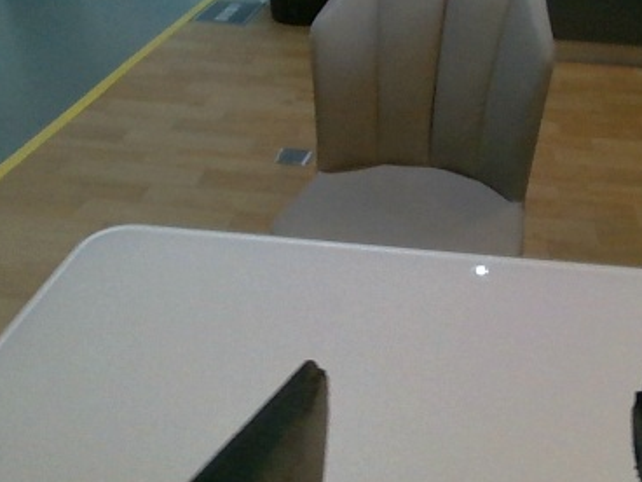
- If I'm looking through this camera, how far away is the point at x=342, y=224?
A: 135 centimeters B: 62 centimeters
- A
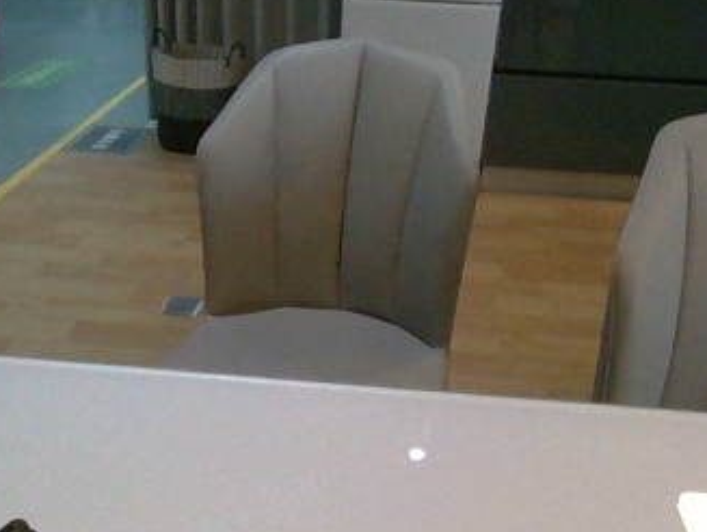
- If I'm looking through this camera, how far away is the point at x=206, y=405?
A: 161 centimeters B: 77 centimeters C: 37 centimeters
- B
